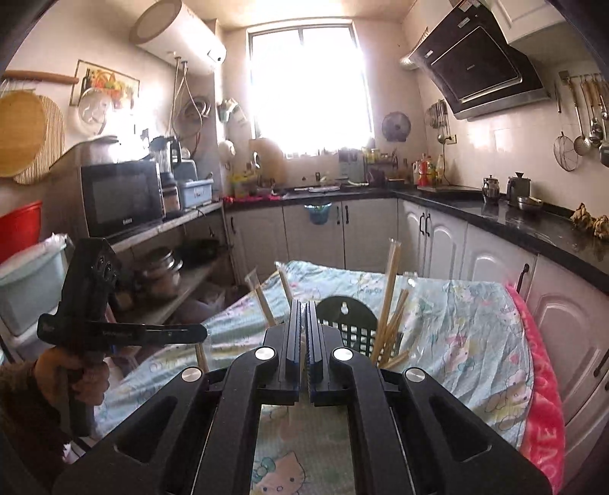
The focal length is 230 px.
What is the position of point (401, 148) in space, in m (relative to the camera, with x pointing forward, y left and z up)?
(1.884, -0.918, 0.939)

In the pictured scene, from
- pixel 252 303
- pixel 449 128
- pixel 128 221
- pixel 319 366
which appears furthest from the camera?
pixel 449 128

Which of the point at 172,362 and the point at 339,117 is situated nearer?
the point at 172,362

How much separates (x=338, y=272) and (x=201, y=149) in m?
1.641

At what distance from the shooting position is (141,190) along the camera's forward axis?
73.8cm

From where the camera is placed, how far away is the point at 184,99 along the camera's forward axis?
1.449 meters

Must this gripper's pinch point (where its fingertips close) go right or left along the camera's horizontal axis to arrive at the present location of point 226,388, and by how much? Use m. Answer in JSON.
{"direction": "left", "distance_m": 0.024}

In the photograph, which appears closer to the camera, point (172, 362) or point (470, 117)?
point (172, 362)

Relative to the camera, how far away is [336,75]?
1.812 m

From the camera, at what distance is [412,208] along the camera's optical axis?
133.1 cm

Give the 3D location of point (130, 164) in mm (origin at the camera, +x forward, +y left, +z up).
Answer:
(666, 651, 325)

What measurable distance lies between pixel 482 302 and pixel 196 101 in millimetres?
2167

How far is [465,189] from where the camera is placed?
1.099 m

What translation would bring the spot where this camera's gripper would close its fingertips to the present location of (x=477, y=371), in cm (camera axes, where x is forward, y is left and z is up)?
(15.3, -30.6, -17.6)

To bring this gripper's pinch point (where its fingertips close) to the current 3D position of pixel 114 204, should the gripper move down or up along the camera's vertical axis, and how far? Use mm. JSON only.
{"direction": "up", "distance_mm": 198}

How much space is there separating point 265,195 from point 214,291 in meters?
0.808

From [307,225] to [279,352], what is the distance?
1562 mm

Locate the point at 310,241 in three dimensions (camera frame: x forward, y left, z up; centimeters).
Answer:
(166.7, -5.3, 6.1)

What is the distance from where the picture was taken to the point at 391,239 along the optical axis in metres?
1.620

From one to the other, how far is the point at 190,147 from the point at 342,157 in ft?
4.370

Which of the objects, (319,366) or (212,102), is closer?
(319,366)

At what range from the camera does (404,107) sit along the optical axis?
5.838 ft

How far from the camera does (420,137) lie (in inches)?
72.01

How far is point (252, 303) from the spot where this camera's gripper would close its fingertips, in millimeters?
529

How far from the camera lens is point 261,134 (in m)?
2.006

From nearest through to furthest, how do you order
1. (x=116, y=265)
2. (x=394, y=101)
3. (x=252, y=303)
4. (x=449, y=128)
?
(x=116, y=265)
(x=252, y=303)
(x=449, y=128)
(x=394, y=101)

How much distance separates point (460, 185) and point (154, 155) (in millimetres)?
2038
